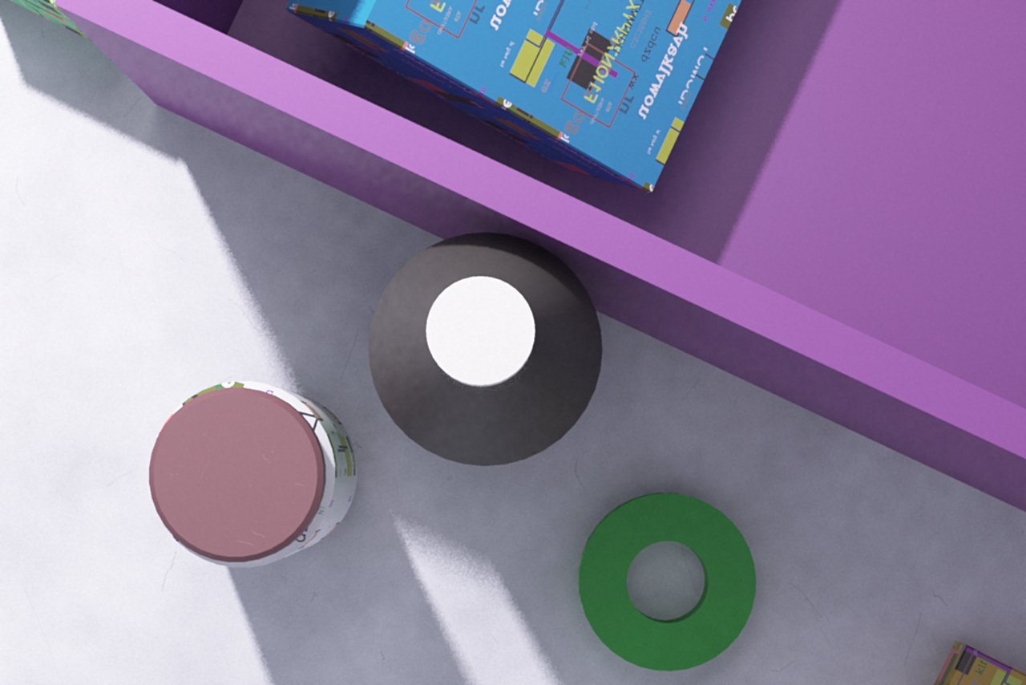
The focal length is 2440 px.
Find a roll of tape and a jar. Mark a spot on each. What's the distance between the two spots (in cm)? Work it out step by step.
Roll of tape: at (714, 604), depth ≈ 95.5 cm
Jar: at (251, 473), depth ≈ 82.9 cm
Difference in the image plane ≈ 17.7 cm
Depth difference = 95.5 − 82.9 = 12.6 cm
Distance = √(difference in the image plane² + depth difference²) = √(17.7² + 12.6²) = 21.7 cm
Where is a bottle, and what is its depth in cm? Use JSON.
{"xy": [485, 349], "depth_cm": 67.8}
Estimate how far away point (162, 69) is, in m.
0.814
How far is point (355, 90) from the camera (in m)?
0.981
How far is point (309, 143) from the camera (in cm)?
83.5
